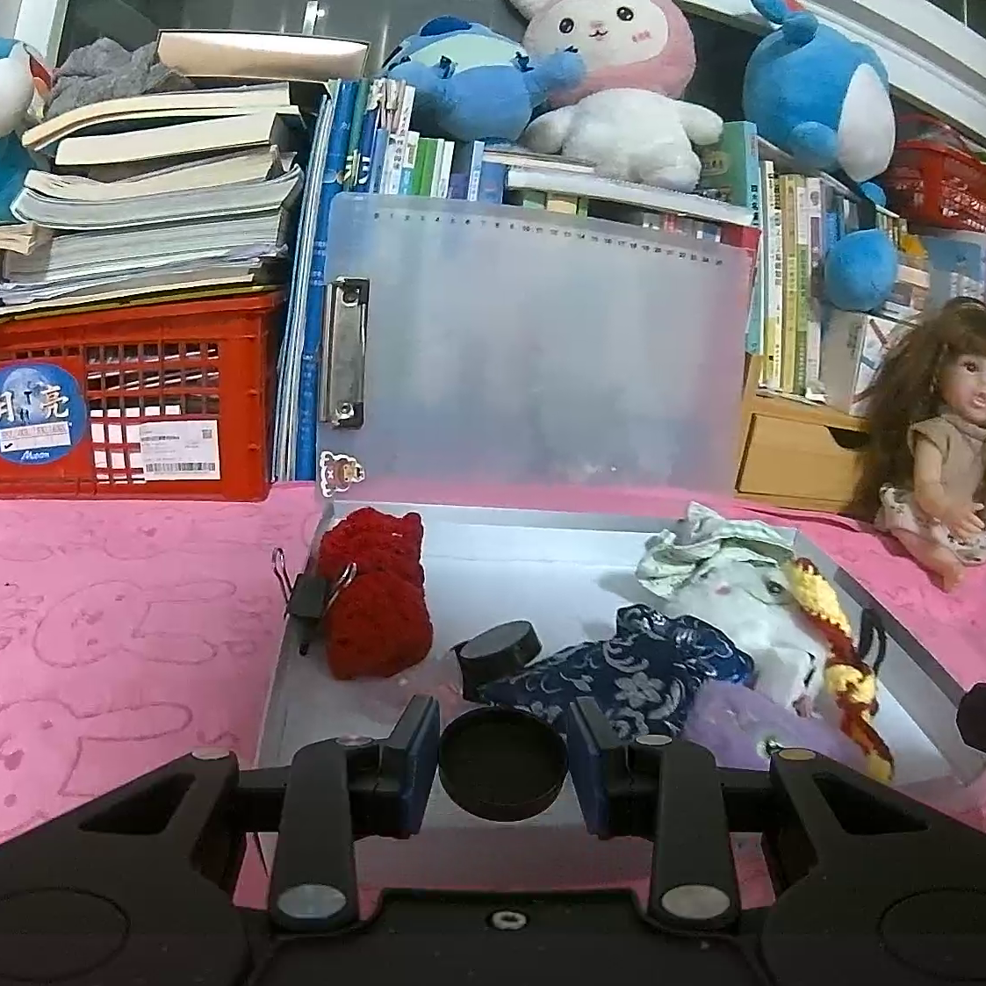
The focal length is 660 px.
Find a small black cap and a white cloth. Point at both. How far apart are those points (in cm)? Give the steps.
Small black cap: pixel (498, 651), depth ≈ 26.5 cm
White cloth: pixel (739, 607), depth ≈ 29.2 cm
Gap in the image plane ≈ 11.3 cm
Depth gap = 29.2 - 26.5 = 2.7 cm
Straight-line distance = sqrt(gap in the image plane^2 + depth gap^2) = sqrt(11.3^2 + 2.7^2) = 11.6 cm
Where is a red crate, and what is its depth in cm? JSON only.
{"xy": [63, 405], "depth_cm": 38.7}
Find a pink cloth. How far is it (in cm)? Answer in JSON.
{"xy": [28, 668], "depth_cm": 24.3}
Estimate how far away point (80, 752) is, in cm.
20.9
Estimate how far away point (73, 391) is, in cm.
38.4
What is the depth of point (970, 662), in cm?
34.8
